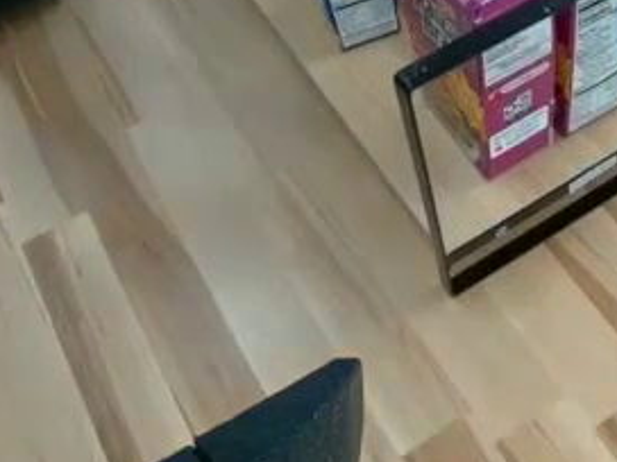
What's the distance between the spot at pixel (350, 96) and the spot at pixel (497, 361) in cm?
18.0 cm

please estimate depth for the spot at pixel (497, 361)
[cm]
38.7 cm

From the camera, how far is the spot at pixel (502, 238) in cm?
39.8 cm

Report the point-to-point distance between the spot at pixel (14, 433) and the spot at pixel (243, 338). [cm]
13.3 cm

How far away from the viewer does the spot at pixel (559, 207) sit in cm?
40.4 cm

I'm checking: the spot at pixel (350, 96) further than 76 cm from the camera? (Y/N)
N

